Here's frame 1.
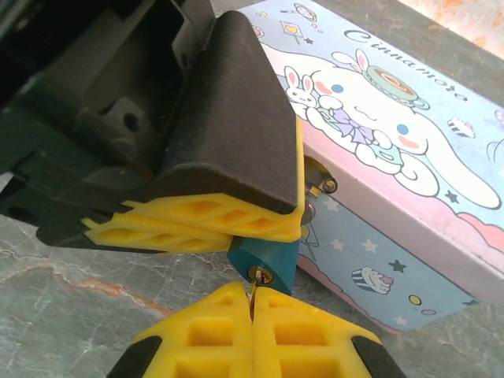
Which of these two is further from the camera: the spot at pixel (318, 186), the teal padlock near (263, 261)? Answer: The spot at pixel (318, 186)
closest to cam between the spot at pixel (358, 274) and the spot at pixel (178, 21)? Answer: The spot at pixel (178, 21)
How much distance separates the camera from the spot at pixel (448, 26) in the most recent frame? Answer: 44.1 cm
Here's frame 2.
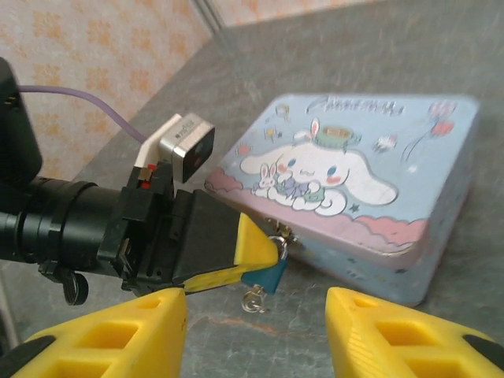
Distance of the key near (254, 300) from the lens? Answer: 26.1 cm
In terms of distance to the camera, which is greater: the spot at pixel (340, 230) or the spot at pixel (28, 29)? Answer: The spot at pixel (28, 29)
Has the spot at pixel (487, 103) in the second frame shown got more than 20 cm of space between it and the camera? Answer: Yes
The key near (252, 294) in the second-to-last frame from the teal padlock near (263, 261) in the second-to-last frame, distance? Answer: 1.0 cm
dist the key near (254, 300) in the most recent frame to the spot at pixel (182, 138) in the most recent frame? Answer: 14.7 cm
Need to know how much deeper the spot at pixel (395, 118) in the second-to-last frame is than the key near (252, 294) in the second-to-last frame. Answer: 5.7 cm
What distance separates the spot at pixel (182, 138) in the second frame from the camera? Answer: 23.0 cm
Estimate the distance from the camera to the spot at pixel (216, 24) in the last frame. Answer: 80.8 cm
